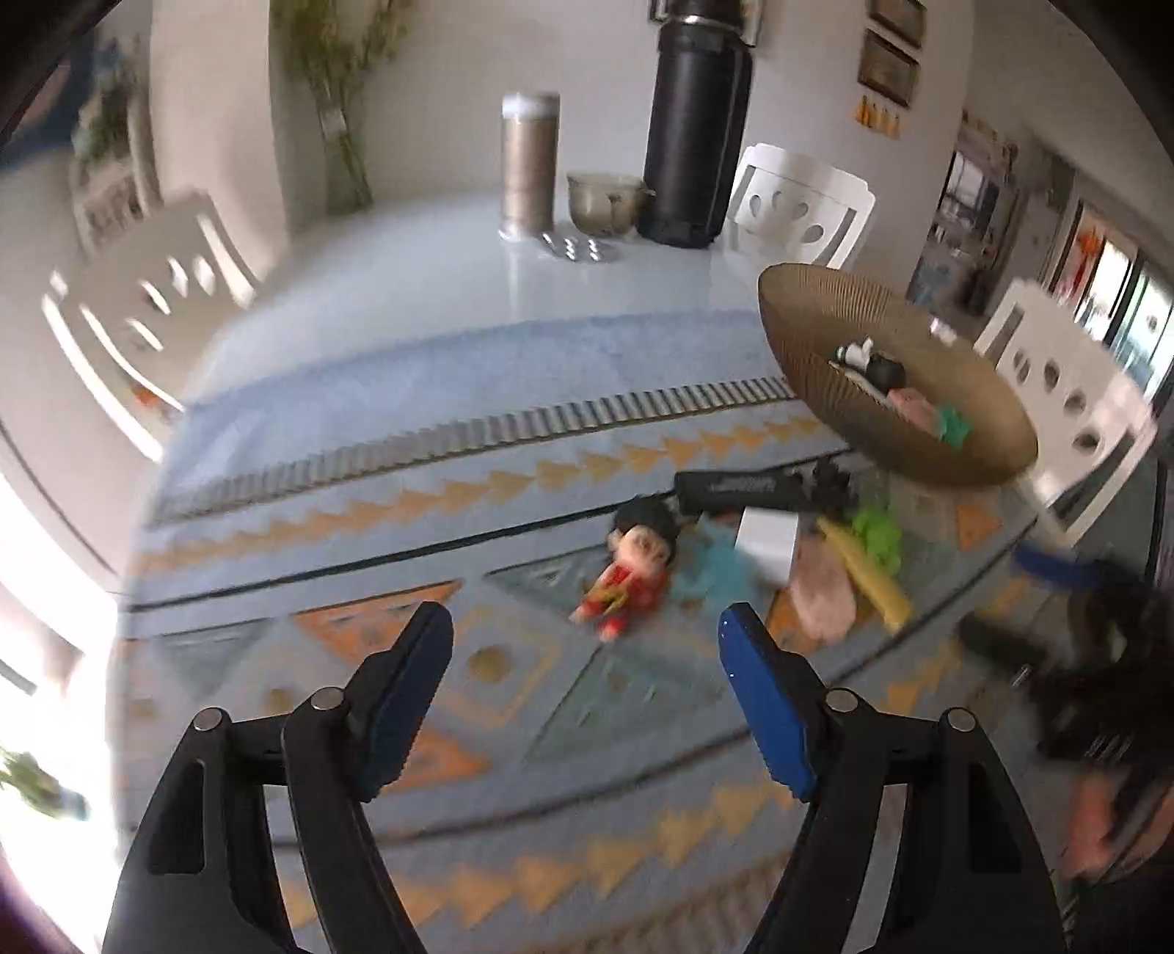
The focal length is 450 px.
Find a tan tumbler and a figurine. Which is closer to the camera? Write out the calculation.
Tan tumbler: at (527, 114), depth ≈ 37.4 cm
Figurine: at (646, 531), depth ≈ 19.1 cm
Comparison: 19.1 < 37.4
Closer to the camera: figurine
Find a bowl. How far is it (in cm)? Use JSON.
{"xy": [605, 203], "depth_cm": 47.0}
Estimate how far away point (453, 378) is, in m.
0.30
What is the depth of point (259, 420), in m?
0.26
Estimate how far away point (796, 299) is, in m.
0.34
